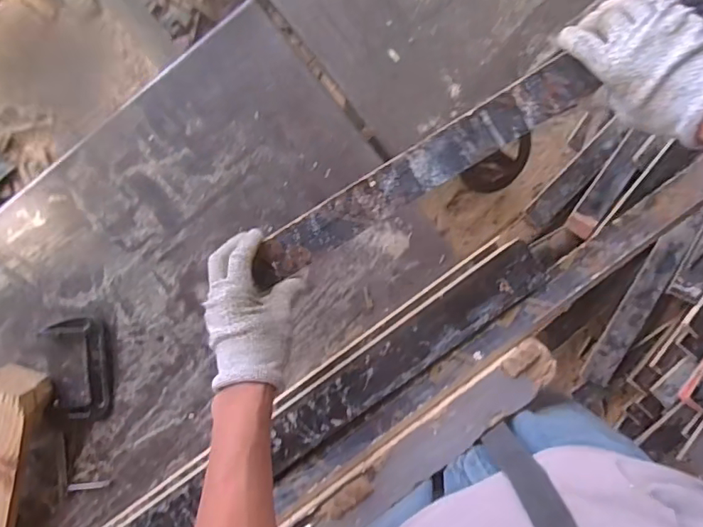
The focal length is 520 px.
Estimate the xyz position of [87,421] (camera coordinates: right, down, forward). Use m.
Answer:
(-0.338, 0.203, 0.645)

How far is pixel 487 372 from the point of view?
2.002 ft

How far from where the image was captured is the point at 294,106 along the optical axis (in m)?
0.633

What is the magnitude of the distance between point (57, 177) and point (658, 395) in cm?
146.8

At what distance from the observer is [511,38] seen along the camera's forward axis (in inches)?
25.32

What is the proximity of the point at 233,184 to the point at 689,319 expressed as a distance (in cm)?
124.5

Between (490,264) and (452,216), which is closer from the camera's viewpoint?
(490,264)

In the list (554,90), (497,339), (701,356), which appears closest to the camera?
(554,90)

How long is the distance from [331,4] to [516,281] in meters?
0.400

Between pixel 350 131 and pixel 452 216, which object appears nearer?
pixel 350 131

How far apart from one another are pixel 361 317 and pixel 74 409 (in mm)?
387

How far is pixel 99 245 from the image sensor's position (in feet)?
2.078

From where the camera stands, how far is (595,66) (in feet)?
1.577

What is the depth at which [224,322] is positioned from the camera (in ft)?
1.594

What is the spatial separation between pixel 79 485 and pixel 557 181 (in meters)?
1.258

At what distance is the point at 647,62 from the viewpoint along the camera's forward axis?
447 millimetres

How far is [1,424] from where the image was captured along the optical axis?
576 mm

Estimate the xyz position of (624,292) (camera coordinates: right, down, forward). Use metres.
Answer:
(0.701, 0.076, 1.400)

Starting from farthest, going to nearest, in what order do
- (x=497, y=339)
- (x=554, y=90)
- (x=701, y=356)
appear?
1. (x=701, y=356)
2. (x=497, y=339)
3. (x=554, y=90)

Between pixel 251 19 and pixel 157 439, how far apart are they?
1.769 ft

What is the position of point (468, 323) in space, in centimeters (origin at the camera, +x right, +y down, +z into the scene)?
(13.9, 7.2, 63.5)

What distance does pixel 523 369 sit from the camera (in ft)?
1.984

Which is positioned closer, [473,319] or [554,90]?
[554,90]
